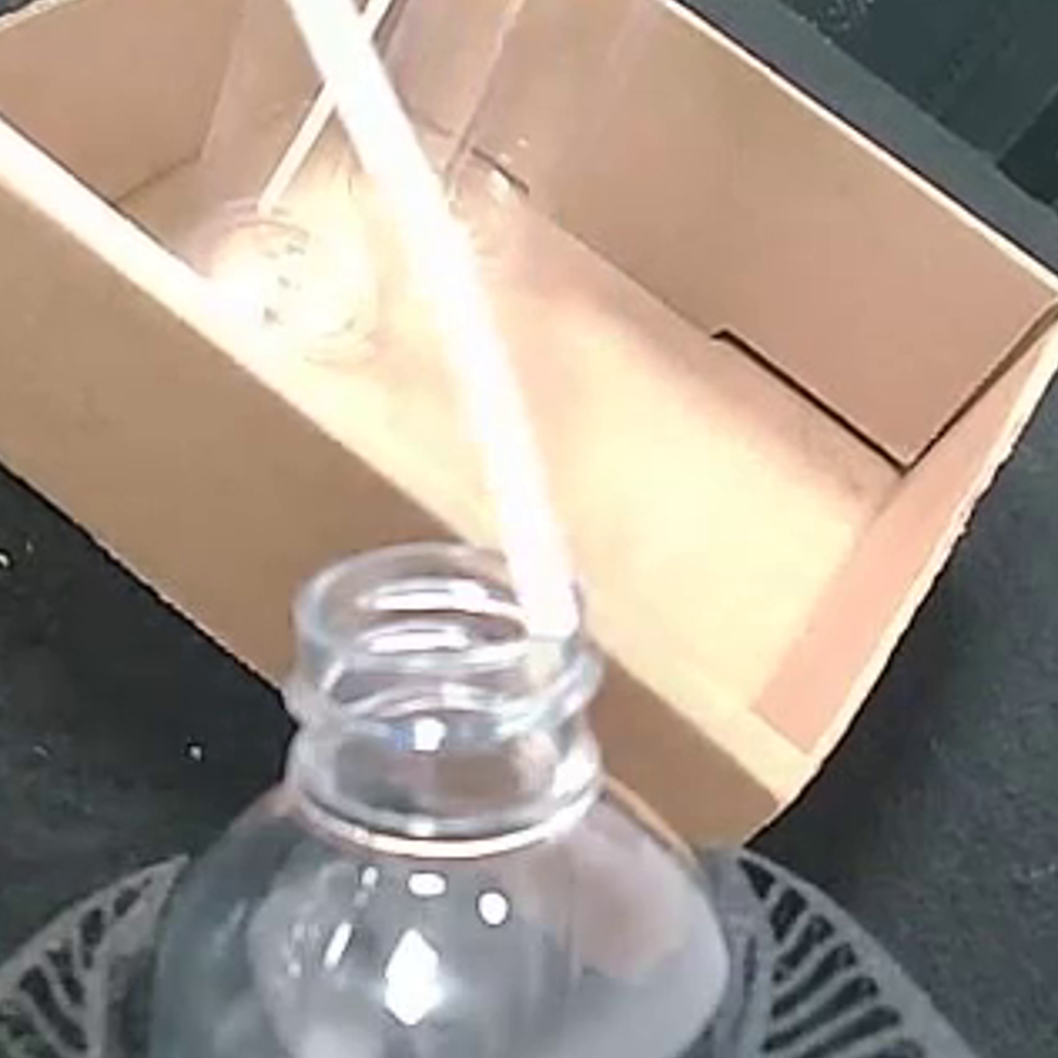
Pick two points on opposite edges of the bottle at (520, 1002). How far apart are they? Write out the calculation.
Physical span ≈ 4.0 cm
Endpoints: (155, 1002), (728, 1002)
Apparent span = 728 − 155 = 573 px
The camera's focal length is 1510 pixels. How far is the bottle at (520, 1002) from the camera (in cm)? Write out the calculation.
Depth = focal length × physical span / apparent span = 1510 × 4.0 / 573 = 10.5 cm
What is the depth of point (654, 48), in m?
0.286
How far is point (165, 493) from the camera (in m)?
0.210
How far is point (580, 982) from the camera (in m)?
0.101
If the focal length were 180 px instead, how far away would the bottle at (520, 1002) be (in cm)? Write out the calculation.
Depth = focal length × physical span / apparent span = 180 × 4.0 / 573 = 1.3 cm
